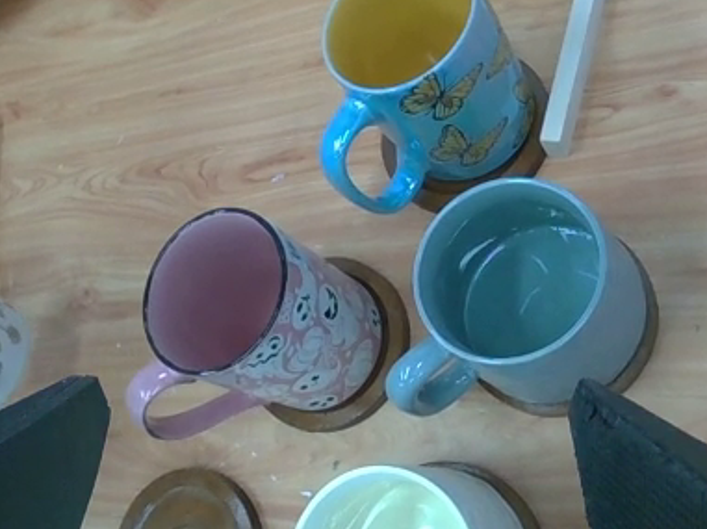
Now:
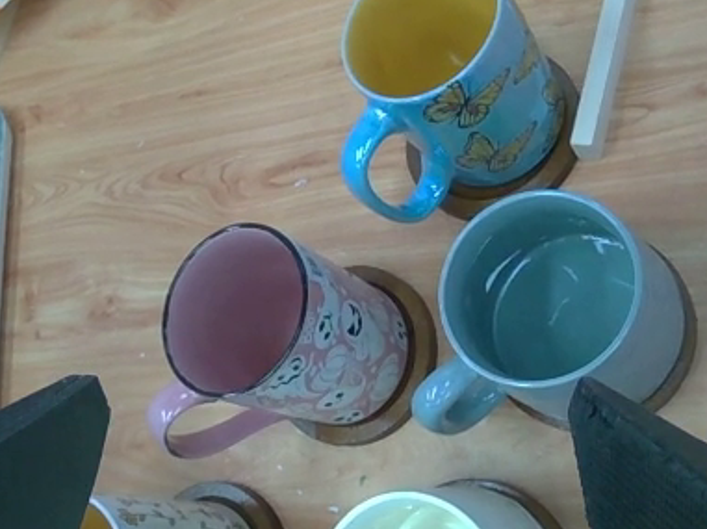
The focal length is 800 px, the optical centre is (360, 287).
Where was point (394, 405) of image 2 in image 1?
[367, 391]
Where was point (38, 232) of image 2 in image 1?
[14, 226]
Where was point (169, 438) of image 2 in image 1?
[147, 419]
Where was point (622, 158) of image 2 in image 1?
[588, 155]
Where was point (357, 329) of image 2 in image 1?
[333, 312]
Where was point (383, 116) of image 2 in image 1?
[361, 106]
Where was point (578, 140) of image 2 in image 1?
[547, 137]
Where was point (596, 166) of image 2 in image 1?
[564, 162]
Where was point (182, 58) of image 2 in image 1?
[162, 57]
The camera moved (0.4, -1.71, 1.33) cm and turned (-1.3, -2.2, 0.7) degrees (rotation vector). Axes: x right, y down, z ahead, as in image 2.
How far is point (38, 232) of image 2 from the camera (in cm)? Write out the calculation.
Match in image 1: (14, 226)
Lens distortion: small
With the camera's turn undone = (14, 226) rotated by (1.3, 2.2, -0.7) degrees = (48, 213)
Disparity in y = 213 − 232 = -19 px
Pixels from centre = 213 − 287 = -74 px
Depth = (focal length × move down − pixels from centre × move ahead) ÷ disparity = (800 × (-1.71) − (-74) × 1.33) ÷ (-19) = (-1368 − (-98.42)) ÷ (-19) = -1269.58 ÷ (-19) = 66.8 cm
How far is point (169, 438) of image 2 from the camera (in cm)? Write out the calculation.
Match in image 1: (147, 419)
Lens distortion: small
With the camera's turn undone = (147, 419) rotated by (1.3, 2.2, -0.7) degrees = (182, 402)
Disparity in y = 402 − 438 = -36 px
Pixels from centre = 402 − 287 = 115 px
Depth = (focal length × move down − pixels from centre × move ahead) ÷ disparity = (800 × (-1.71) − 115 × 1.33) ÷ (-36) = (-1368 − 152.95) ÷ (-36) = -1520.95 ÷ (-36) = 42.2 cm
